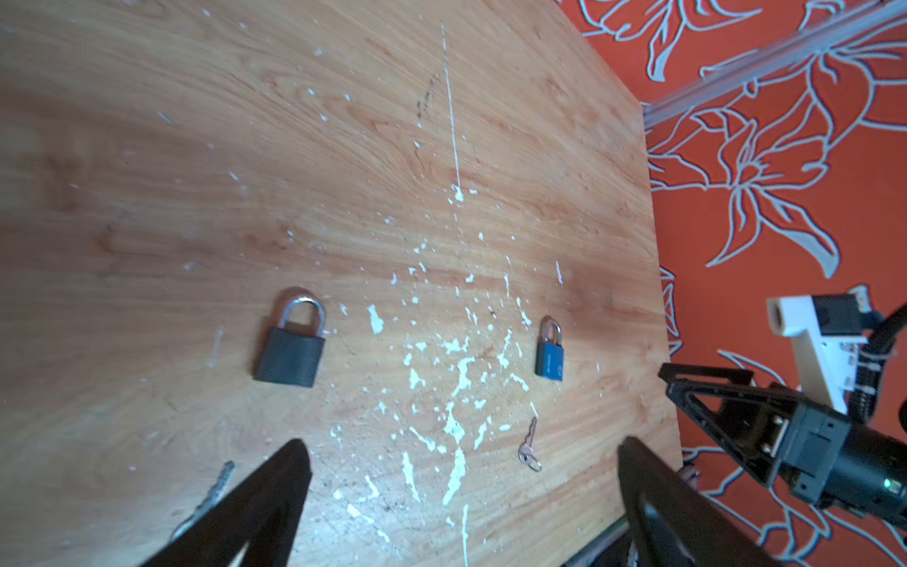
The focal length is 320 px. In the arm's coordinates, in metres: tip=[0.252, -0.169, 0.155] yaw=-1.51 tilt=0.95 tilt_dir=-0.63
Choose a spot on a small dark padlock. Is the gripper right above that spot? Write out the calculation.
Small dark padlock: at (288, 365)
Going straight down, the gripper lands at: (306, 399)
Gap right in the image ≈ -0.015 m
Gap up in the image ≈ 0.020 m
Image right, in the arm's axes = (cos(yaw), sin(yaw)) = (cos(-1.51), sin(-1.51)) = (0.061, -0.998)
Image up, in the arm's axes = (-sin(yaw), cos(yaw)) = (0.998, 0.061)
Move = gap right × image right + gap up × image up = -0.015 × (0.061, -0.998) + 0.020 × (0.998, 0.061) = (0.019, 0.016) m
New position = tip + move = (0.252, -0.169) + (0.019, 0.016) = (0.271, -0.153) m
Length of the move = √(0.019² + 0.016²) = 0.025 m
Lined up (within 0.02 m)? 0.025 ≥ 0.02, so no
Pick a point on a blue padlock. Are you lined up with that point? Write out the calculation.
Blue padlock: at (549, 355)
Going straight down, the gripper lands at: (306, 399)
Gap right in the image ≈ 0.243 m
Gap up in the image ≈ 0.019 m
Image right, in the arm's axes = (cos(yaw), sin(yaw)) = (cos(-1.51), sin(-1.51)) = (0.061, -0.998)
Image up, in the arm's axes = (-sin(yaw), cos(yaw)) = (0.998, 0.061)
Move = gap right × image right + gap up × image up = 0.243 × (0.061, -0.998) + 0.019 × (0.998, 0.061) = (0.034, -0.241) m
New position = tip + move = (0.252, -0.169) + (0.034, -0.241) = (0.286, -0.410) m
Length of the move = √(0.034² + (-0.241)²) = 0.243 m
Lined up (within 0.02 m)? 0.243 ≥ 0.02, so no
